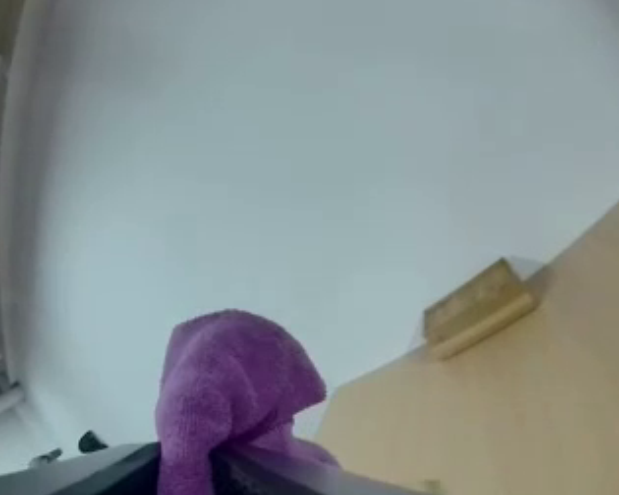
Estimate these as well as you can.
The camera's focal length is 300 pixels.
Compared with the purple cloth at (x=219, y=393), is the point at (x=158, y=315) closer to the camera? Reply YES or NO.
NO.
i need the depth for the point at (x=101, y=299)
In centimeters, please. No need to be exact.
110cm.
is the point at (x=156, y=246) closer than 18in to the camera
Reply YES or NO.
NO.
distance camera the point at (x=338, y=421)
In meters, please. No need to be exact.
0.68m.
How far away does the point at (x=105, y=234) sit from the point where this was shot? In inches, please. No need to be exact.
38in.
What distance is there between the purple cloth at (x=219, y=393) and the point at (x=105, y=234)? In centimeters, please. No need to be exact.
116cm.
